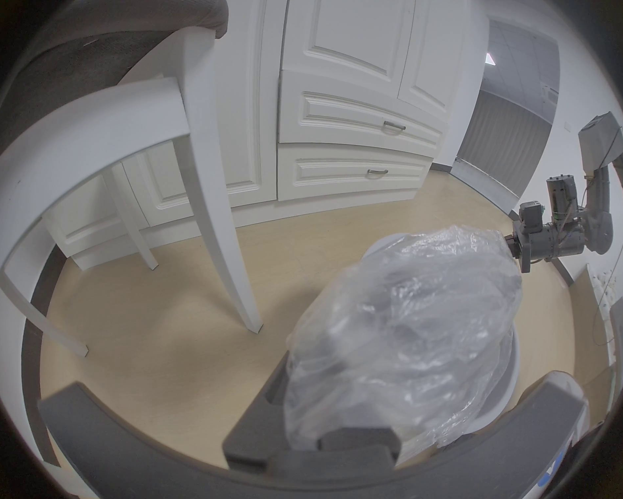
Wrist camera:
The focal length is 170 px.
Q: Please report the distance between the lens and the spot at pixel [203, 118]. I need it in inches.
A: The camera sees the spot at pixel [203, 118] at a depth of 3.2 inches.
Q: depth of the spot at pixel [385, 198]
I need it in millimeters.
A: From the viewpoint of this photo, the spot at pixel [385, 198] is 774 millimeters away.
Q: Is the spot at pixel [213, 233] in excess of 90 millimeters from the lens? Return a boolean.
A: True
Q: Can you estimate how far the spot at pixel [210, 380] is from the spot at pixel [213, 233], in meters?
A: The segment joining the spot at pixel [213, 233] and the spot at pixel [210, 380] has a length of 0.292 meters.
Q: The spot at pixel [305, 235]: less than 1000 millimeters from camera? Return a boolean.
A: True
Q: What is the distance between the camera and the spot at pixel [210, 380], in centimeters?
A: In camera coordinates, the spot at pixel [210, 380] has a depth of 23.7 centimeters.
